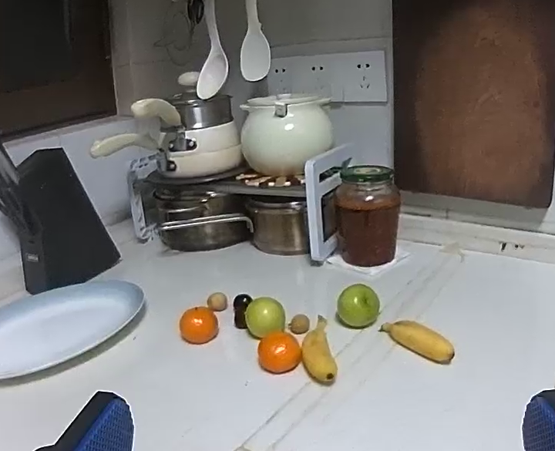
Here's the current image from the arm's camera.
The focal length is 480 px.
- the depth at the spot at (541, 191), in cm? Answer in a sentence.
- The distance from the camera to the spot at (541, 191) is 63 cm.
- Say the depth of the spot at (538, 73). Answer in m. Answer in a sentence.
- The camera is separated from the spot at (538, 73) by 0.59 m.
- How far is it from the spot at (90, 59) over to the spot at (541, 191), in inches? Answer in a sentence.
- The direct distance between the spot at (90, 59) and the spot at (541, 191) works out to 35 in.
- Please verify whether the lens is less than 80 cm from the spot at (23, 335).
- yes
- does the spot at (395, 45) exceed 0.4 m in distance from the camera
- yes
